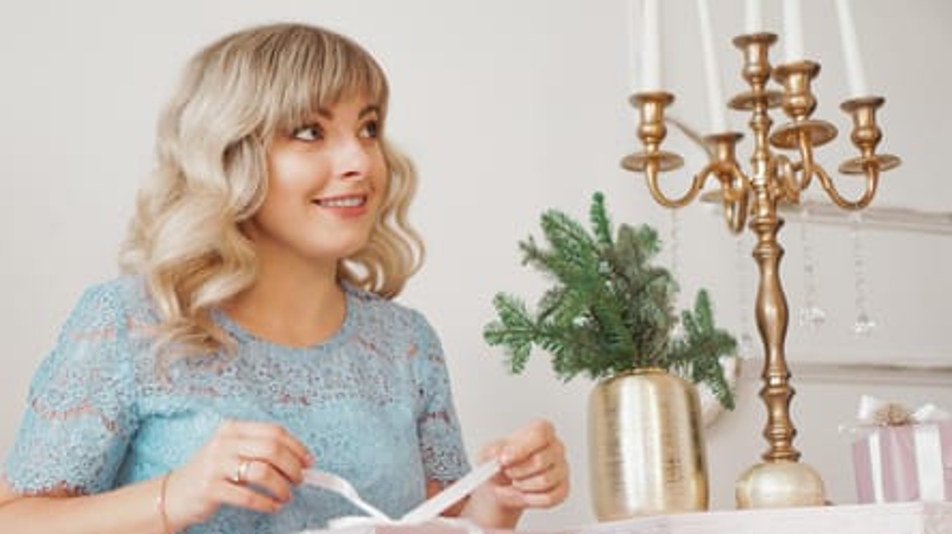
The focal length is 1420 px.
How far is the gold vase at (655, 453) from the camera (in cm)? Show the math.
Edge pixels: (647, 368), (647, 516)
Real span ≈ 16.3 cm
Span in the image = 516 - 368 = 148 px
Distance = focal length * real span / span in the image = 1420 * 16.3 / 148 = 156.4 cm
